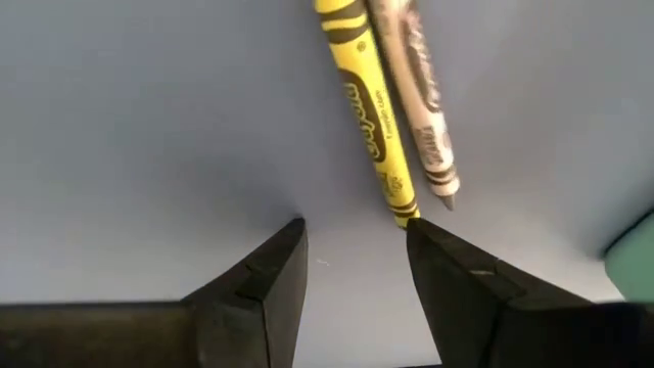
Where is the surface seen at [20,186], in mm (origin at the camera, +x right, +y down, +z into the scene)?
(-72, 1, 78)

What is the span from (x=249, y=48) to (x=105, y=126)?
37 mm

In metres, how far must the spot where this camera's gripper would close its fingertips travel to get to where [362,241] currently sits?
0.011

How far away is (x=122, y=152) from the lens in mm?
79

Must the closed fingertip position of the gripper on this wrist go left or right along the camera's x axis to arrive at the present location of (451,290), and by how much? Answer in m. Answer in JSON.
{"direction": "right", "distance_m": 0.019}

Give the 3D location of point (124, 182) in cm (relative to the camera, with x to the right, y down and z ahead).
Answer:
(-5.1, 0.0, 8.4)

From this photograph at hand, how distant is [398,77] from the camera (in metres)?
0.083

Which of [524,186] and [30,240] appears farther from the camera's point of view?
[524,186]

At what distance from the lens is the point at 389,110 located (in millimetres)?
86

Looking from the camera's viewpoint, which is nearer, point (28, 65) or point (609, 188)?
point (28, 65)

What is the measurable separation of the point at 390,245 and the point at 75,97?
0.103m

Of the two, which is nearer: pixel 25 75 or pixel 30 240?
pixel 25 75

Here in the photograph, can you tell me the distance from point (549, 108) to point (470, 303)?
0.070m

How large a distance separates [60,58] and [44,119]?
1.5 cm

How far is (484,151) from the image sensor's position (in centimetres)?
10.7

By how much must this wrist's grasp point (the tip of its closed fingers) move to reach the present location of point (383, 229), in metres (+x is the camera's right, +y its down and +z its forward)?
(0.010, -0.002, 0.009)

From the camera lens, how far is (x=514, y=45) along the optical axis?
0.282ft

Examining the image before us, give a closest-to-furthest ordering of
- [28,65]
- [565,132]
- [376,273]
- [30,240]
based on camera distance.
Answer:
[28,65]
[30,240]
[565,132]
[376,273]

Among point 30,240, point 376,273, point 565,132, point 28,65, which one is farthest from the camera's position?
point 376,273

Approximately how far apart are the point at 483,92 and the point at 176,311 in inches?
3.61

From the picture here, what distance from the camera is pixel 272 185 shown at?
9.5 centimetres

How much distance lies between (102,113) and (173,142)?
0.050 ft

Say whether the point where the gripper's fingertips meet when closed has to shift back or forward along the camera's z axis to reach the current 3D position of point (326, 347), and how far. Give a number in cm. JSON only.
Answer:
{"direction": "forward", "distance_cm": 5.3}

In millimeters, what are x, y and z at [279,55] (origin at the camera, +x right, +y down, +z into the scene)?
(-10, -28, 74)

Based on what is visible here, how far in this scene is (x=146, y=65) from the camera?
0.069 m

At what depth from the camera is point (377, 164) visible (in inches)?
3.78

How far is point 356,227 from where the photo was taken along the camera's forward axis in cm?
11.4
